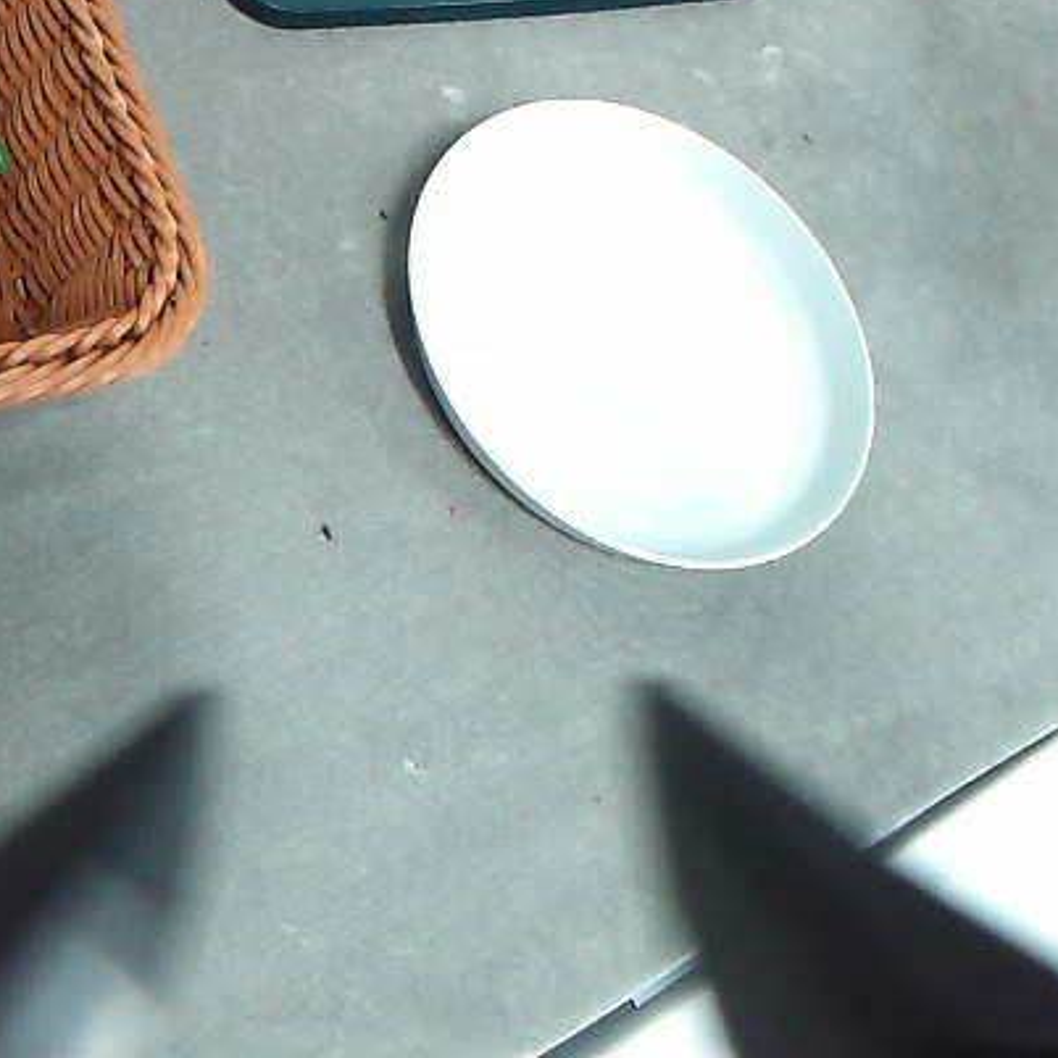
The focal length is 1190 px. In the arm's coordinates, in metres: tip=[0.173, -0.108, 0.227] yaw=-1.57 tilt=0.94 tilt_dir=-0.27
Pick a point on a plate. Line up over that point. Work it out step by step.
Plate: pixel (646, 348)
Going straight down, the gripper lands at: (147, 967)
Error right in the picture ≈ 0.154 m
Error up in the picture ≈ 0.209 m
Picture right, in the arm's axes = (cos(yaw), sin(yaw)) = (cos(-1.57), sin(-1.57)) = (0.001, -1.000)
Picture up, in the arm's axes = (-sin(yaw), cos(yaw)) = (1.000, 0.001)
Move = error right * picture right + error up * picture up = 0.154 * (0.001, -1.000) + 0.209 * (1.000, 0.001) = (0.209, -0.154) m
Goal = tip + move = (0.173, -0.108) + (0.209, -0.154) = (0.382, -0.262) m
Length of the move = sqrt(0.209^2 + (-0.154)^2) = 0.260 m
Lined up already (within 0.02 m)? 0.260 >= 0.02, so no
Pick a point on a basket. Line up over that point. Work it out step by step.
Basket: pixel (77, 282)
Going straight down, the gripper lands at: (147, 967)
Error right in the picture ≈ -0.044 m
Error up in the picture ≈ 0.167 m
Picture right, in the arm's axes = (cos(yaw), sin(yaw)) = (cos(-1.57), sin(-1.57)) = (0.001, -1.000)
Picture up, in the arm's axes = (-sin(yaw), cos(yaw)) = (1.000, 0.001)
Move = error right * picture right + error up * picture up = -0.044 * (0.001, -1.000) + 0.167 * (1.000, 0.001) = (0.167, 0.044) m
Goal = tip + move = (0.173, -0.108) + (0.167, 0.044) = (0.340, -0.064) m
Length of the move = sqrt(0.167^2 + 0.044^2) = 0.173 m
Lined up already (within 0.02 m)? 0.173 >= 0.02, so no
